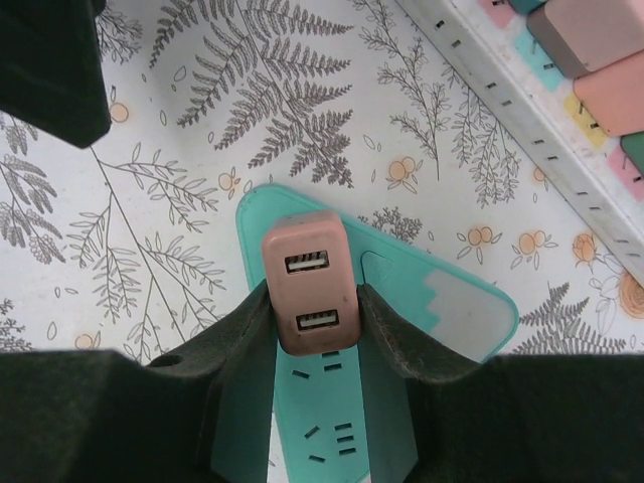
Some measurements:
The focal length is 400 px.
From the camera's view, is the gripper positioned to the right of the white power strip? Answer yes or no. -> No
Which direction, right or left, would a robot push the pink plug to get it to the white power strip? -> right
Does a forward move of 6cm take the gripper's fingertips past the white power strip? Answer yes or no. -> No
